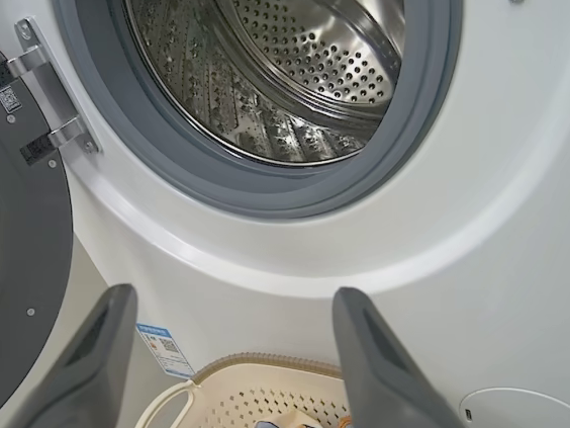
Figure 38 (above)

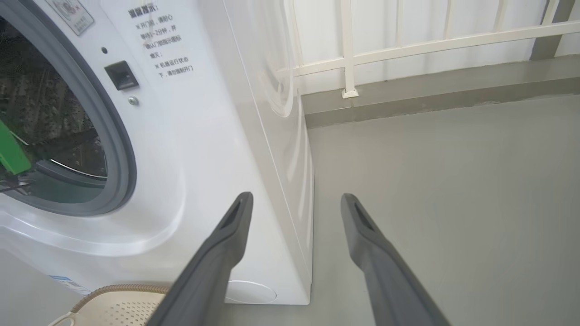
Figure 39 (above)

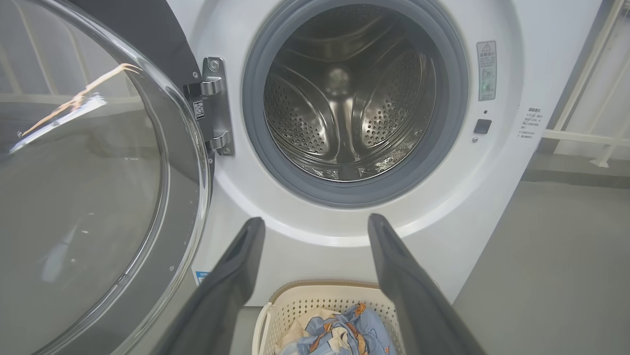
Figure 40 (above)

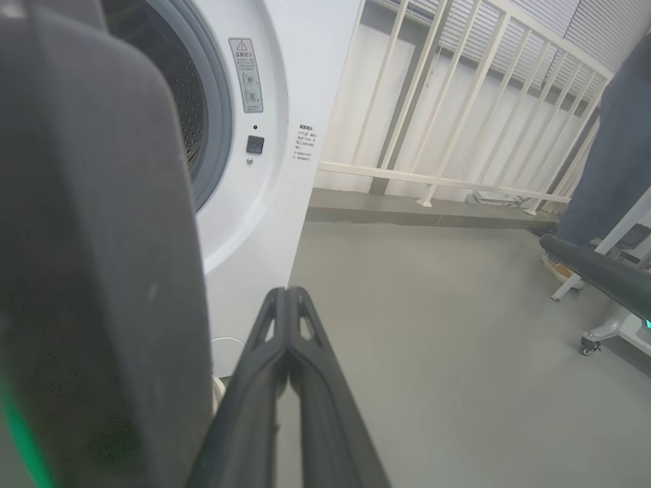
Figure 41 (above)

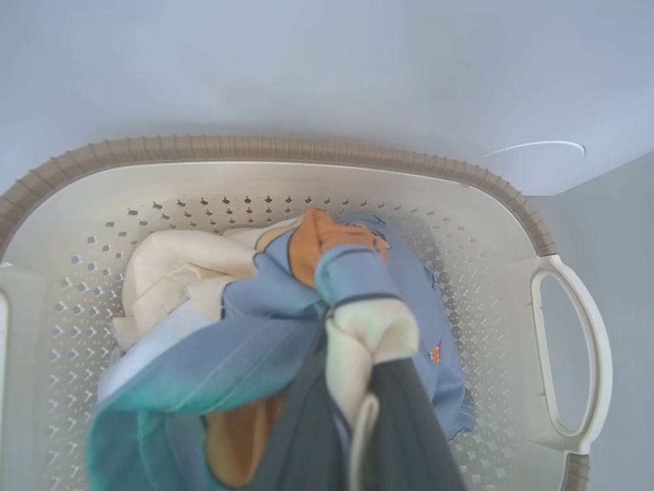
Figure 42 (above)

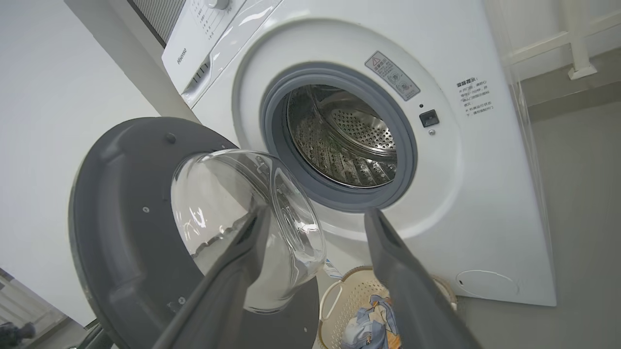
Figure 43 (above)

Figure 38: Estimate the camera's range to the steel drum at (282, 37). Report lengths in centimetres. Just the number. 67.8
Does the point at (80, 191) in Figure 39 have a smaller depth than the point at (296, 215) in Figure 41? Yes
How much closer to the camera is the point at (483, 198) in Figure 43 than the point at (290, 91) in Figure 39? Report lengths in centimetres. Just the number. 7.6
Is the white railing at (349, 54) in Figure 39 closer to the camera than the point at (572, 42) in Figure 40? No
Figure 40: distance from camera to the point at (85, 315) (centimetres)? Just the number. 24.6
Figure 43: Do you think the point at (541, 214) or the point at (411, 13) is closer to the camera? point at (411, 13)
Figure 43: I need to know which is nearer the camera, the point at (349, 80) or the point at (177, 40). point at (349, 80)
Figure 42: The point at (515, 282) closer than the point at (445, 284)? Yes
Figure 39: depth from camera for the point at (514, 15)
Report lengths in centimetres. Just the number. 72.0
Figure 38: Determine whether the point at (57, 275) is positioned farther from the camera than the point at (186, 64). No
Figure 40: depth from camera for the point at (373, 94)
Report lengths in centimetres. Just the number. 66.5
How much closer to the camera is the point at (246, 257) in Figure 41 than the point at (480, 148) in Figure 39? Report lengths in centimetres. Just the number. 17.0
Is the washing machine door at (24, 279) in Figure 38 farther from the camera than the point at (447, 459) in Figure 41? No
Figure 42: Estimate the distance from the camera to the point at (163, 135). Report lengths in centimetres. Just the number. 17.0
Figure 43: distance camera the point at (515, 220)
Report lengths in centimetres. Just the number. 33.6
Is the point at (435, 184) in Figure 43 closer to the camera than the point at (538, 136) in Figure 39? Yes
